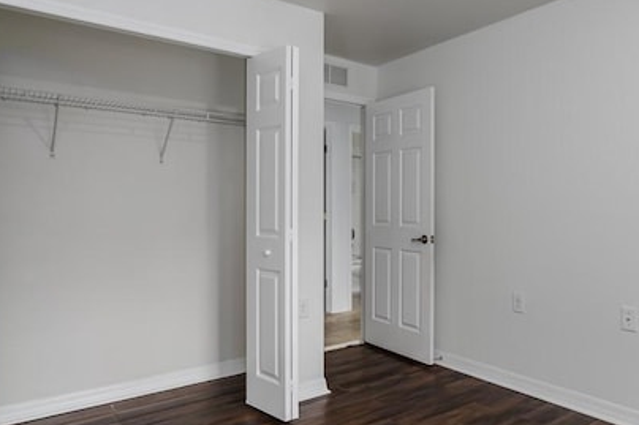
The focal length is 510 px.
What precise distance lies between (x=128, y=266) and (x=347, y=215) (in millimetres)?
3253

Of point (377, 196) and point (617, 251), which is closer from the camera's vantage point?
point (617, 251)

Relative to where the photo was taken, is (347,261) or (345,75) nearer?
(345,75)

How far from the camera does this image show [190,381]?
3.76 meters

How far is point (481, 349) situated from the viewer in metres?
3.64

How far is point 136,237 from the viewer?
364 centimetres

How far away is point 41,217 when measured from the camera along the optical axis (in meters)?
3.34

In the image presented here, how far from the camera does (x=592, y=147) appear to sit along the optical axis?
2.91 metres

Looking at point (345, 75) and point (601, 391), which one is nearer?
point (601, 391)

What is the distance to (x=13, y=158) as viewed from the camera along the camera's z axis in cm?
327

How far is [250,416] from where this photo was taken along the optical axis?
3127 mm

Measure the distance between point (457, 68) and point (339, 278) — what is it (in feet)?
10.4

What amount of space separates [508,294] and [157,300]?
2.45m

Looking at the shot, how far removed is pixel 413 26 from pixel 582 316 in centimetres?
232

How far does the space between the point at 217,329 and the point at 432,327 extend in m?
1.64

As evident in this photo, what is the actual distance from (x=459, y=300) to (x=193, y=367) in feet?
6.64

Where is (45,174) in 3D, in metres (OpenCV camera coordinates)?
(-1.64, -0.23, 3.35)

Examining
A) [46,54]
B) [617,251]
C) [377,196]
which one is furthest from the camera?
[377,196]

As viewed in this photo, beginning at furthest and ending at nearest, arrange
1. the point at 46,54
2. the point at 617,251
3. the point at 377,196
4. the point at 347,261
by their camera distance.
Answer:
the point at 347,261
the point at 377,196
the point at 46,54
the point at 617,251

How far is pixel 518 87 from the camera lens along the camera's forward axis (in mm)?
3383

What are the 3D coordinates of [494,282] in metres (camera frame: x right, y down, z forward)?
(1.27, 0.51, 3.56)

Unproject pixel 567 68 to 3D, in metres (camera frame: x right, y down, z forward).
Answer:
(1.57, -0.91, 3.06)

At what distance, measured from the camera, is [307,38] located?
349 centimetres
